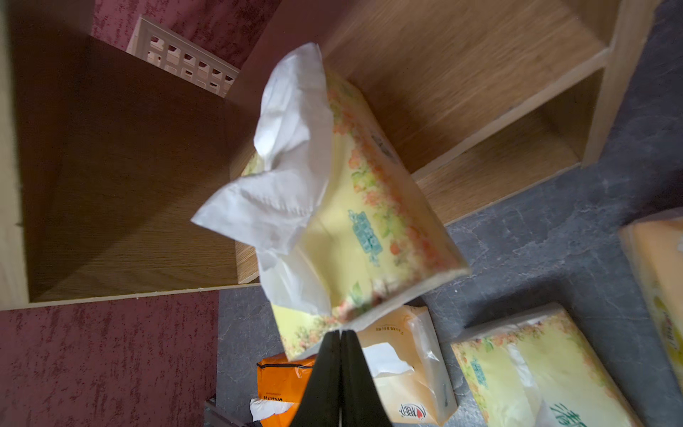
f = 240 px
- which farther the surface at (114, 91) or the surface at (434, 220): the surface at (114, 91)
- which farther the surface at (504, 277) or the surface at (61, 254): the surface at (504, 277)
- which farther the surface at (74, 83) or the surface at (556, 371): the surface at (74, 83)
- distance camera to the surface at (495, 395): 192 mm
